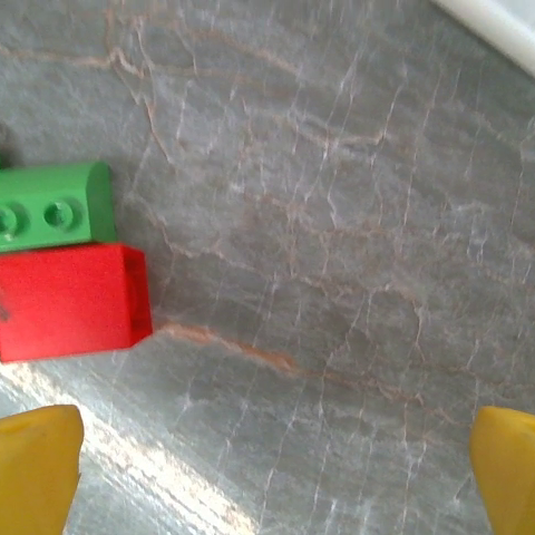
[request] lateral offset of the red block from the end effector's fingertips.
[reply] Close to 2.4in to the left.
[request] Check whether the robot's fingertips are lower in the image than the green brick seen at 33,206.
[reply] Yes.
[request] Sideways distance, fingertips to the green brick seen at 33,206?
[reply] 2.9in to the left or so.
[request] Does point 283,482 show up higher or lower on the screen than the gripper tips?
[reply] In the picture, point 283,482 appears lower than the gripper tips.
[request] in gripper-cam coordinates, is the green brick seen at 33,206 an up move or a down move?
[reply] Up, in its own frame.
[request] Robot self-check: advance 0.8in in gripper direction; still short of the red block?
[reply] Yes
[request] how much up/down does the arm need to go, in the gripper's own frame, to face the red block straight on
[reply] Shift 0.3in up to line up.
